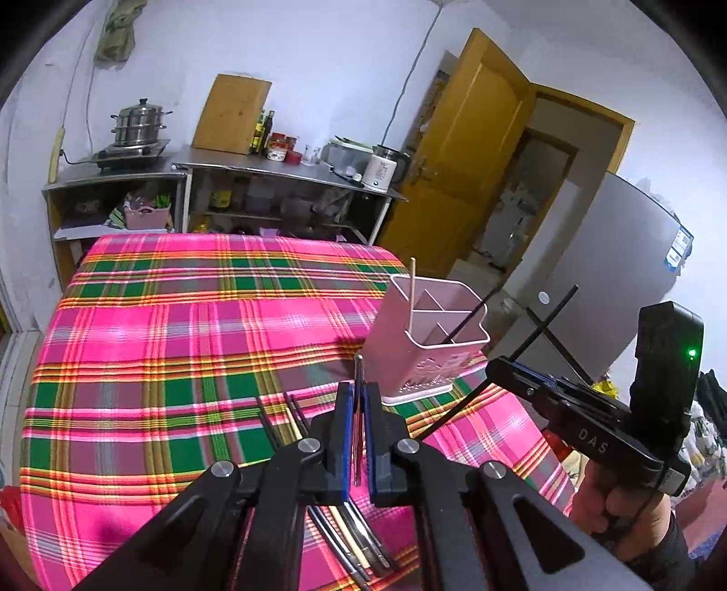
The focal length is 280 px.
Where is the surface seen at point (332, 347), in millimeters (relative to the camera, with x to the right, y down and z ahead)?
(-41, 43, 405)

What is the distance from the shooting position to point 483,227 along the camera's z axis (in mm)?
3288

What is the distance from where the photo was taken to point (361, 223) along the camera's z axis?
66.50 inches

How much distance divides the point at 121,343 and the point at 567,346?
138.9cm

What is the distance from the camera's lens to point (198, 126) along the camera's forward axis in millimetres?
1025

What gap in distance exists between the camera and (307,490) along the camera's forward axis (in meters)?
0.063

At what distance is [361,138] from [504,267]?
3020 millimetres

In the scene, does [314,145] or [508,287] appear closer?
[314,145]

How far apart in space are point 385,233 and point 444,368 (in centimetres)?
142.7

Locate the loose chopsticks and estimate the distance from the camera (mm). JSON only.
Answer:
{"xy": [354, 537], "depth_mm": 212}

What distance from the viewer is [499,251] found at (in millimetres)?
3698

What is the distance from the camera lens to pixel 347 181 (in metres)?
1.314

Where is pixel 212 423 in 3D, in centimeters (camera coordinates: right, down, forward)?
(-15.7, 11.3, 25.3)

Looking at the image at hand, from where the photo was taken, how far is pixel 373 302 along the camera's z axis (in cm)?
54.1

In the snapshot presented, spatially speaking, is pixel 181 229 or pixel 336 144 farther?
pixel 336 144

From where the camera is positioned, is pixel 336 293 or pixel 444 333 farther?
pixel 336 293

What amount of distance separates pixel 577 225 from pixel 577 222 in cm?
3.3

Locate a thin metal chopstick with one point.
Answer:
[358,387]

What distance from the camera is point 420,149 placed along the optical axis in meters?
1.343
